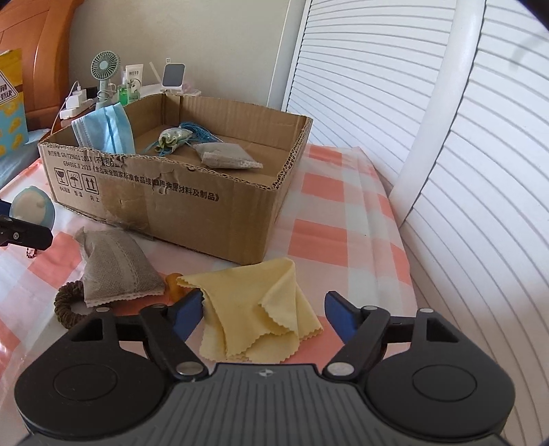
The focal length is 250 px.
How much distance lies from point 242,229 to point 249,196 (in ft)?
0.090

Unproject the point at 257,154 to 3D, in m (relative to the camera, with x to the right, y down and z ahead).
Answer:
(-0.010, -0.114, 0.347)

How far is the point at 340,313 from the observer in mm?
108

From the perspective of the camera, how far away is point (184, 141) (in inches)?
12.61

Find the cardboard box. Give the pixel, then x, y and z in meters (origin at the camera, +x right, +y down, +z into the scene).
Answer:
[220, 192], at (-0.029, -0.028, 0.162)

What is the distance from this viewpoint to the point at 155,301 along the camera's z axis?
0.553 feet

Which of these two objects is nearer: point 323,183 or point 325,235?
point 325,235

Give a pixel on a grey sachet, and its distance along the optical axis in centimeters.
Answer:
(228, 158), 26.9 centimeters

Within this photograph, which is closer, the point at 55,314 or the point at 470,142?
the point at 55,314

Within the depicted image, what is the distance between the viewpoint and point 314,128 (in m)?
0.702

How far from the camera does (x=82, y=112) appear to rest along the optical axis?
0.627m

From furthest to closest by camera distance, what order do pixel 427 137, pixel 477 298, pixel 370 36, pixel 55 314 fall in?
pixel 370 36, pixel 427 137, pixel 477 298, pixel 55 314

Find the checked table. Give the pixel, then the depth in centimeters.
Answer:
[343,220], 27.6 centimeters

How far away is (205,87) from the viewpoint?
87.1cm

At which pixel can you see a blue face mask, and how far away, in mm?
(106, 129), 204 mm

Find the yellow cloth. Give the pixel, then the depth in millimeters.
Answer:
(261, 316), 152 millimeters

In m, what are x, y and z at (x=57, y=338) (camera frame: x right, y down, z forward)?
(-0.145, 0.072, 0.124)

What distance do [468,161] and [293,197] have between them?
222 millimetres

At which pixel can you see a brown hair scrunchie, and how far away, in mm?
(69, 307), 135 mm

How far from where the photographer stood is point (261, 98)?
943 mm

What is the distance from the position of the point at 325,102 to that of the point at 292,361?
2.199 feet

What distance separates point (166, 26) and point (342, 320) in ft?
3.468

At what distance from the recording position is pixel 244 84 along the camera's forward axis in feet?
2.927
